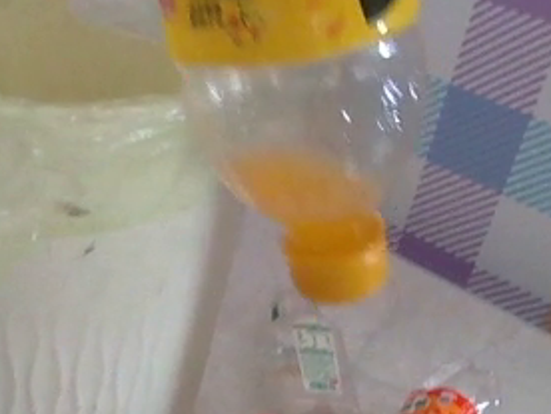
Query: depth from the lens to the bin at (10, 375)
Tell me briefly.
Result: Approximately 362 mm.
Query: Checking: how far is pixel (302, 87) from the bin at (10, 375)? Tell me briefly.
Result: ~242 mm
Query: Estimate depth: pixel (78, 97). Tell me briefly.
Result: 539 mm, roughly.
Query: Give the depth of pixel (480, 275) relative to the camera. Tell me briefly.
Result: It's 850 mm away.
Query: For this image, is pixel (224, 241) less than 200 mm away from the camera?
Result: no
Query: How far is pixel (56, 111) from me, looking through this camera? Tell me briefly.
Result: Depth: 288 mm.
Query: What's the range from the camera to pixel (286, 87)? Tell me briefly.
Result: Looks like 189 mm.
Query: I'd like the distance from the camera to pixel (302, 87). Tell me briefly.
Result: Looks like 188 mm.
